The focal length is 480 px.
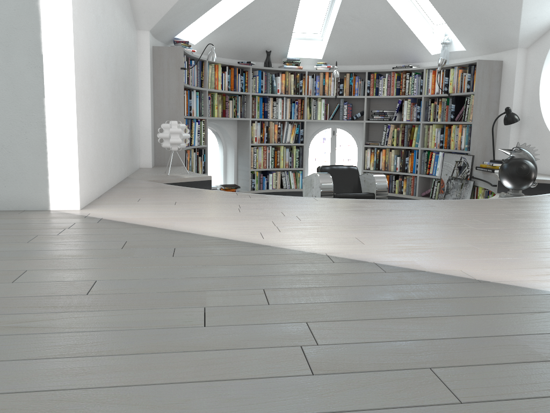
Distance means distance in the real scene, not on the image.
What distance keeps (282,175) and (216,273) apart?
602 centimetres

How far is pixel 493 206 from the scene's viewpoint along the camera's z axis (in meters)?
3.15

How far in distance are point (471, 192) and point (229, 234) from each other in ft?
15.3

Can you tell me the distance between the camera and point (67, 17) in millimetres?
2600

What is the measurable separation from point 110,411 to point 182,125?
156 inches

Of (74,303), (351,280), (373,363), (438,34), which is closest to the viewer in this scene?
(373,363)

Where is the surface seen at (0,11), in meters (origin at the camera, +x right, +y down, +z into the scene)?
(-1.47, -0.97, 2.55)

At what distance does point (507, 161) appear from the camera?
453 cm

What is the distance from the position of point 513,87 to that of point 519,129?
0.52 m

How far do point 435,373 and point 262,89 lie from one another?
21.7 feet

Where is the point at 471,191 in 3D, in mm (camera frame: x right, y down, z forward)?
(2482, -6, 6003)

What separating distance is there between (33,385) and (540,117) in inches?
235

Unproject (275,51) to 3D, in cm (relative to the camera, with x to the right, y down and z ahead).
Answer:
(1, -218, 738)

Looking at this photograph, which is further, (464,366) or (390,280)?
(390,280)

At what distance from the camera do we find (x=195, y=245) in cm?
201

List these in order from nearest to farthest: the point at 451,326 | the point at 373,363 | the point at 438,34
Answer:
the point at 373,363, the point at 451,326, the point at 438,34

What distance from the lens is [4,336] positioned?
3.72 ft

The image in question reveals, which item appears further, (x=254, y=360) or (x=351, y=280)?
(x=351, y=280)

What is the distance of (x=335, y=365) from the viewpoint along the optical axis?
103cm

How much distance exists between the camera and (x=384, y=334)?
1.19m

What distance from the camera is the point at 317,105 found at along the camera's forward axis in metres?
7.62

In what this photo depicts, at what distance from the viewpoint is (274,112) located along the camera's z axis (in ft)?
24.5

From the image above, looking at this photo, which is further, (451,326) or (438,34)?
(438,34)
